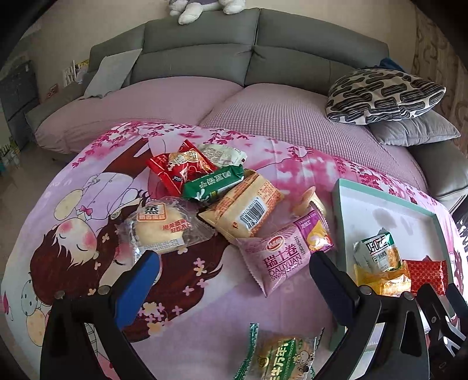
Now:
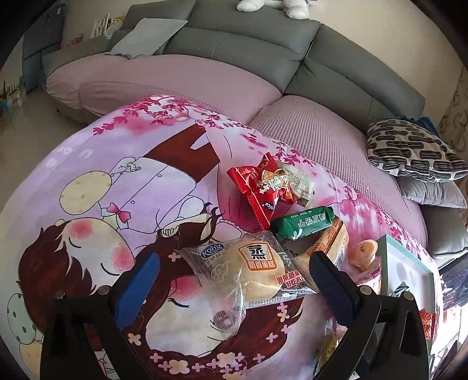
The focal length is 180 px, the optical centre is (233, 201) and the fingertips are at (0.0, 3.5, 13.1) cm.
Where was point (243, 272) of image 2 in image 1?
[136, 225]
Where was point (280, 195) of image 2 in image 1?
[190, 168]
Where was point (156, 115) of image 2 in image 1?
[114, 141]
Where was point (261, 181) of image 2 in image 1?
[169, 161]
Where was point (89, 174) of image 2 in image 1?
[70, 193]
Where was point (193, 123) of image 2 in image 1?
[140, 138]
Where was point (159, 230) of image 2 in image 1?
[109, 215]
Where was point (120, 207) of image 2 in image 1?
[86, 207]
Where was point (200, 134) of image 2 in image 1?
[143, 144]
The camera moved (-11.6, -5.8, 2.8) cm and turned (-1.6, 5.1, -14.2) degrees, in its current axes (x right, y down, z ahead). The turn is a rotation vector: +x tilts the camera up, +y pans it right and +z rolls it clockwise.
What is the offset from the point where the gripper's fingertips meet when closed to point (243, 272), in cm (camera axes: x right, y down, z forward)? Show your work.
Same point in image 1: (136, 225)
Lens distortion: too large to triangulate
Estimated depth ≈ 12.0 cm
Right of the camera ≈ 0.7 cm
Down from the camera ≈ 5.0 cm
From the fingertips = (right, down, depth) - fingertips = (0.7, 5.0, 12.0) - (0.0, 3.5, 13.1) = (0.7, 1.5, -1.1) cm
Between the fingers? maybe
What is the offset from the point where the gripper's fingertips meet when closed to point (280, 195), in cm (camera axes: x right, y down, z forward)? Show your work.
Same point in image 1: (190, 168)
Lens distortion: small
With the camera's turn undone = (190, 168) rotated by (1.6, -5.1, 14.2) degrees = (183, 150)
Shift in x = 183 - 280 = -97 px
Pixels from centre = 183 - 233 = -50 px
Depth = (focal length * move right - pixels from centre * move ahead) / shift = (180 * (-11.6) - (-50) * 2.8) / (-97) = (-2088 - (-140)) / (-97) = -1948 / (-97) = 20.1 cm
Right of the camera ≈ 5.4 cm
Down from the camera ≈ -0.6 cm
From the fingertips = (right, down, depth) - fingertips = (5.4, -0.6, 20.1) - (0.0, 3.5, 13.1) = (5.4, -4.1, 7.0) cm
Between the fingers? no
